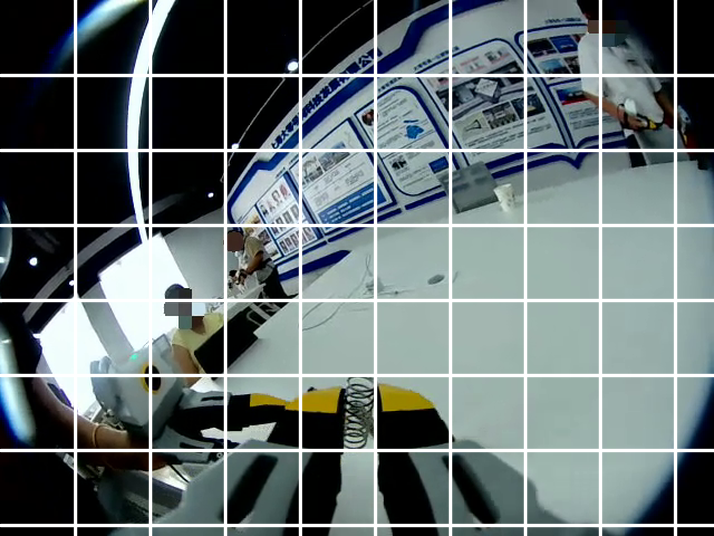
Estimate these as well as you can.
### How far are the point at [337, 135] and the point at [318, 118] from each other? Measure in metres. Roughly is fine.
0.3

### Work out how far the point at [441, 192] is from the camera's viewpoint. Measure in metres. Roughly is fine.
2.0

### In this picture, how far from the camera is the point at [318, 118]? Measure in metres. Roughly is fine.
2.2

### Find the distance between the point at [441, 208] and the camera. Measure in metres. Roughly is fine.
2.1

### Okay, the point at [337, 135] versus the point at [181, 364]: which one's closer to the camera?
point at [181, 364]

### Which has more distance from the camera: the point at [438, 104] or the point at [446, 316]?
point at [438, 104]

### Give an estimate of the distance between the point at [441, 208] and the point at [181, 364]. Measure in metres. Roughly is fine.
2.4

